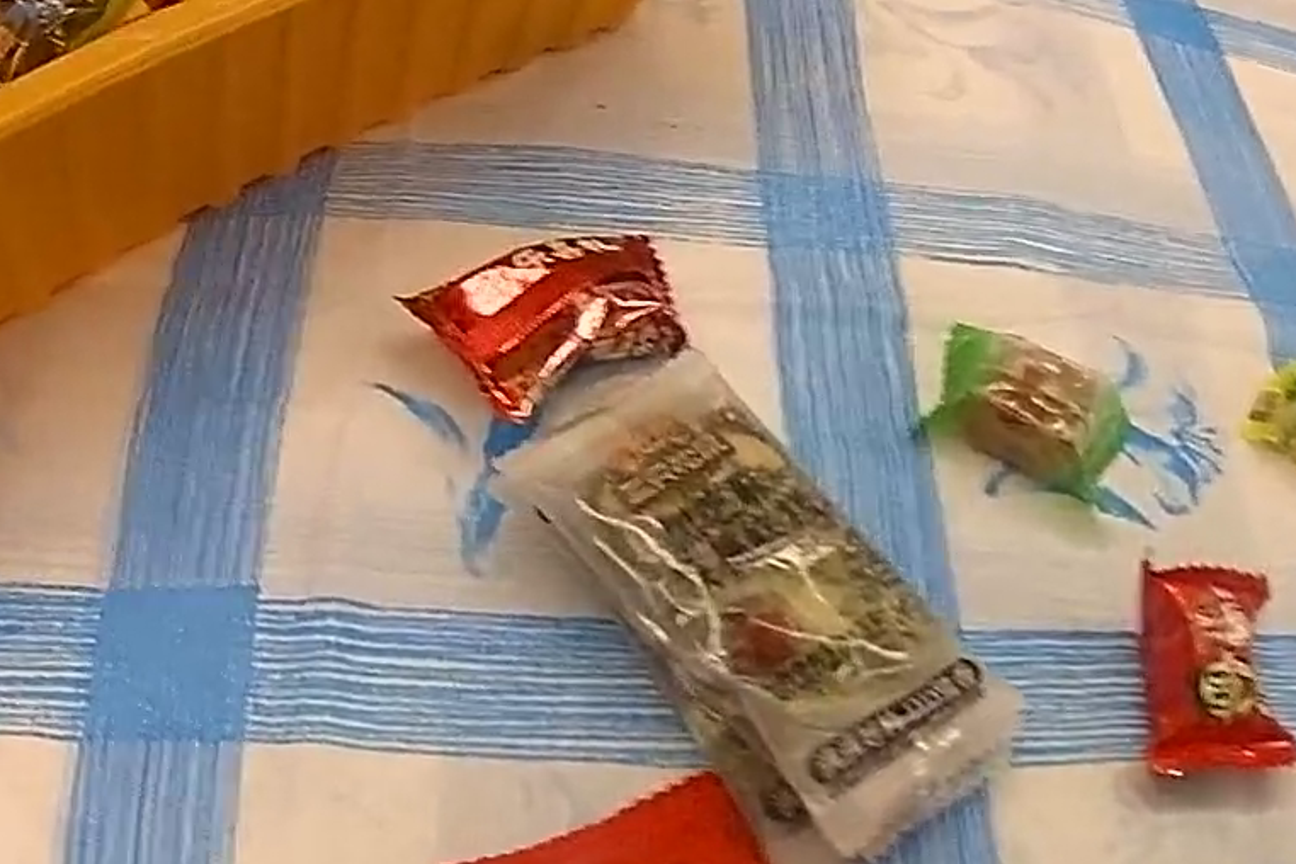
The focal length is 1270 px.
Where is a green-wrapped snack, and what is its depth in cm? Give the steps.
Pixel: (1023, 407)
Edges: (942, 366), (1118, 454)
Span in pixels = sqrt((1118 - 942)^2 + (454 - 366)^2) = 197 px
Physical span ≈ 3.9 cm
Depth = focal length * physical span / span in pixels = 1270 * 3.9 / 197 = 25.1 cm
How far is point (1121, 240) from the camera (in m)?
0.282
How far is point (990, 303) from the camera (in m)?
0.262
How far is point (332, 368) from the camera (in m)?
0.216
